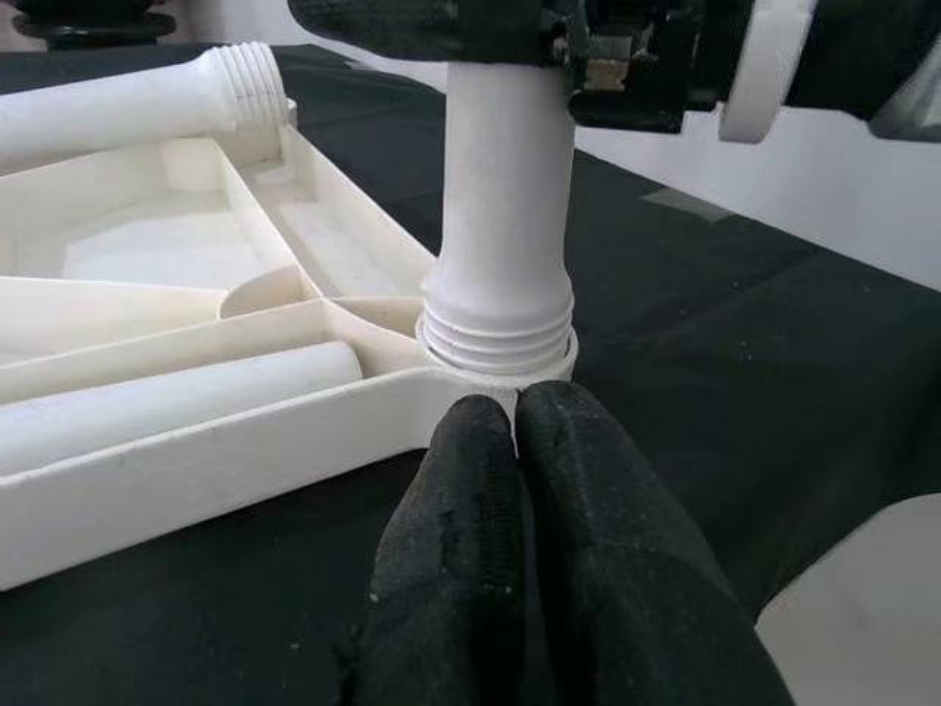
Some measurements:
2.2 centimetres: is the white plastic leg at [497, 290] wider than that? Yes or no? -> yes
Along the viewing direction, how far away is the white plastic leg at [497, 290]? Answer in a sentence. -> The camera is separated from the white plastic leg at [497, 290] by 18.3 centimetres.
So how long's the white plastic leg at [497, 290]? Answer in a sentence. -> Physically, the white plastic leg at [497, 290] is about 9.1 centimetres in length.
